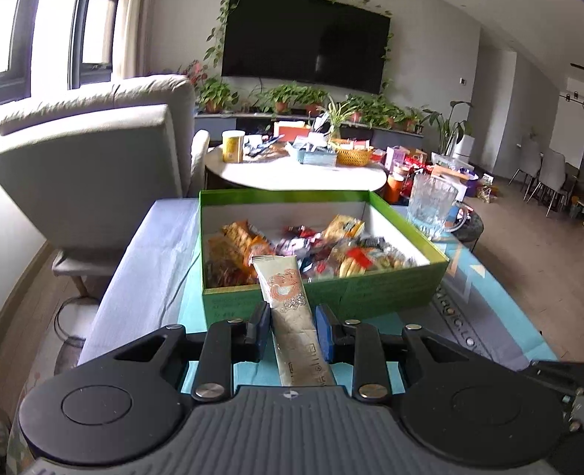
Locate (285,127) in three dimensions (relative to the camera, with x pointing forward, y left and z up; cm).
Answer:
(128.5, 3.2, 53.8)

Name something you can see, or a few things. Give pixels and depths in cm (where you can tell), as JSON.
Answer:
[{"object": "round white table", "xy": [294, 173], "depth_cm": 97.6}, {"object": "long beige snack packet", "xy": [290, 304], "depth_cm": 14.8}, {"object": "green box", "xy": [383, 289], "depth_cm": 27.6}, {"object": "glass mug", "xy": [433, 207]}, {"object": "grey armchair", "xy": [94, 162], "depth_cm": 49.7}]

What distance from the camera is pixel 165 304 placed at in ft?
0.921

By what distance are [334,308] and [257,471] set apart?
0.794 feet

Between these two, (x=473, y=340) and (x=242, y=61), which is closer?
(x=473, y=340)

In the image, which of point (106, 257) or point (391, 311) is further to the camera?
point (106, 257)

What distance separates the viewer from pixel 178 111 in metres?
0.582

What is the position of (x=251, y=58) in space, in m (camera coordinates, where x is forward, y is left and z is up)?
(2.162, 0.365, 1.646)

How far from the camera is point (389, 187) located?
42.26 inches

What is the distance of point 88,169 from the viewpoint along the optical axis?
1.664 feet

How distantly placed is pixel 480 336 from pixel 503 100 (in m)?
4.501

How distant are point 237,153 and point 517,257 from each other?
6.752 ft

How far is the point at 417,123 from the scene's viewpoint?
2670 millimetres

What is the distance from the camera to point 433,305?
322 millimetres

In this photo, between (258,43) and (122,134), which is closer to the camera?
(122,134)

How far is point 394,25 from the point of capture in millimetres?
2155

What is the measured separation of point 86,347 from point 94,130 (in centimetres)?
44.7

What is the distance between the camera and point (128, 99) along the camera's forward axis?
49.8cm
